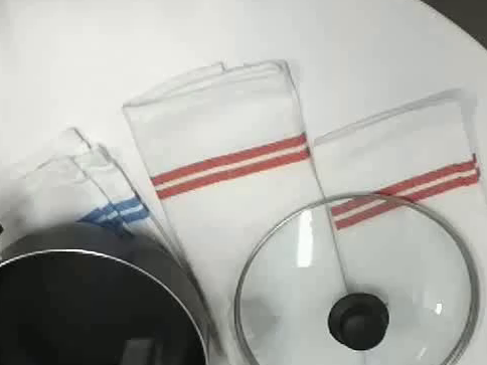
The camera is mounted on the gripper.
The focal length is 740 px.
What's the minimum gripper opening that fits around the dark knob at column 360, row 312 in inches? Round it. Answer: 2 inches.
Range to the dark knob at column 360, row 312 in inches? Round it. Answer: 28 inches.
